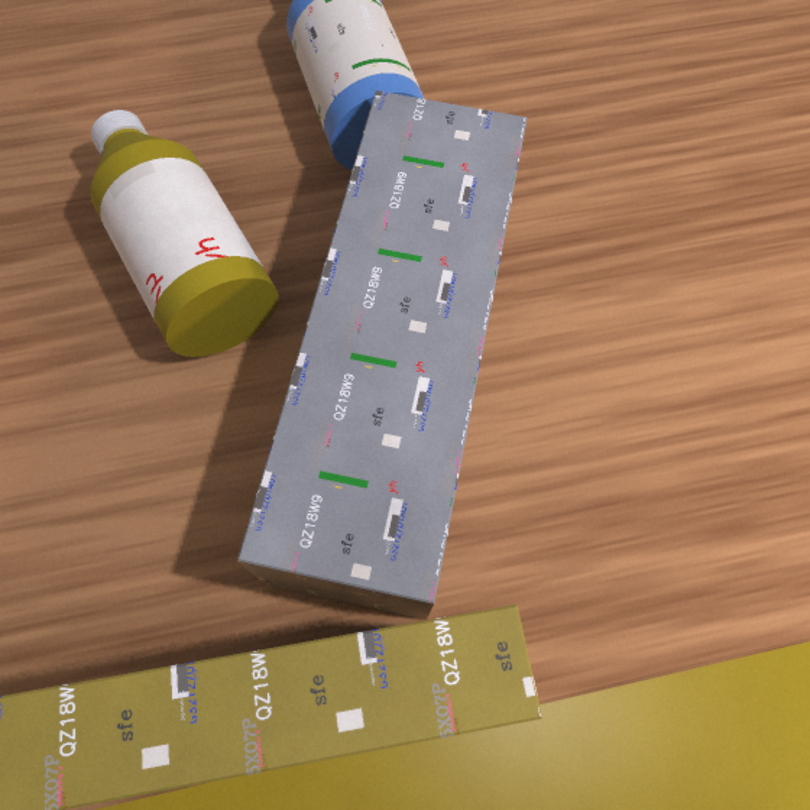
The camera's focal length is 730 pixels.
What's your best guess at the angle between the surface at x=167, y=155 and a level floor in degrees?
30°
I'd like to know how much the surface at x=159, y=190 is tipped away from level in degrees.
5°
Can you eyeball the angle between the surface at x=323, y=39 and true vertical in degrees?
55°
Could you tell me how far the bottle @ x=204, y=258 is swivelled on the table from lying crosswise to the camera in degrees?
59°
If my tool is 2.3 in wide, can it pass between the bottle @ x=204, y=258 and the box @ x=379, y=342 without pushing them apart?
nope
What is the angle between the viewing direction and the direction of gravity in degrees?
21°
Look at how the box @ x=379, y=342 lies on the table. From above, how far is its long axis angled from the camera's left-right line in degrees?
78°
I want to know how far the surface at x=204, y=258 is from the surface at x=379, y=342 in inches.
4.0 in
